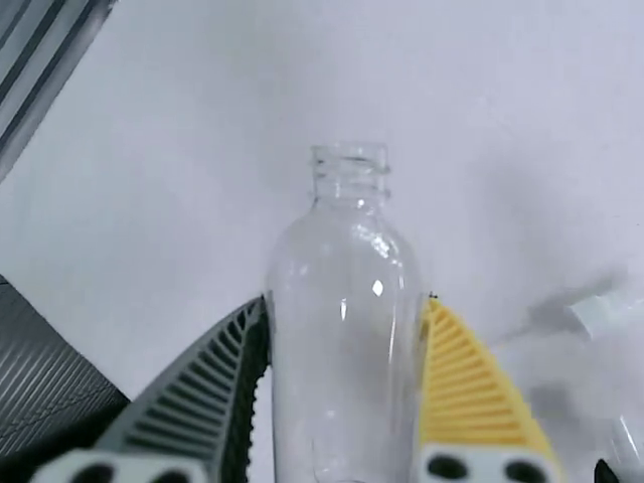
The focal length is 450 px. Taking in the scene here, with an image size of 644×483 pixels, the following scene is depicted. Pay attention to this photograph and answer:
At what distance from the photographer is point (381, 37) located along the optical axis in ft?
0.973

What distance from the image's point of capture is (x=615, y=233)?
265 millimetres

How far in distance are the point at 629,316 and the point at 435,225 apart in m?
0.120

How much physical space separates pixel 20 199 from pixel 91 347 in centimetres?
12.5

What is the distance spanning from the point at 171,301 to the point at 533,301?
236mm

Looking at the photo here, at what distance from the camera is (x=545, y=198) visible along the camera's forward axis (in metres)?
0.274

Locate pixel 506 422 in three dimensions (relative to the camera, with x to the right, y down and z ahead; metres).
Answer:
(0.035, 0.034, 0.086)

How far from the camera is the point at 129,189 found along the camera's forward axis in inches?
12.82

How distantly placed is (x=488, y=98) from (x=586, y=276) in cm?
12.2

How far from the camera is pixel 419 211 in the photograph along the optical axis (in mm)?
287

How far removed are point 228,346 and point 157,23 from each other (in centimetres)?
29.9

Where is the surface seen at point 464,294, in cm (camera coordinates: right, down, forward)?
(8.7, 3.2, 28.0)

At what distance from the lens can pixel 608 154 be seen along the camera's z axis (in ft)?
0.880

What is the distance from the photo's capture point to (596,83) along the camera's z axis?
271 mm

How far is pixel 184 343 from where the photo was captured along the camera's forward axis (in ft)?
1.027

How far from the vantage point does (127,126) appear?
1.073 ft

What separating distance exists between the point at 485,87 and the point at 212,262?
0.688ft

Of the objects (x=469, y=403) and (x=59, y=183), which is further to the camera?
(x=59, y=183)

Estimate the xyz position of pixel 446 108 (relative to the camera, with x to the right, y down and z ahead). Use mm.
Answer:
(77, -84, 287)
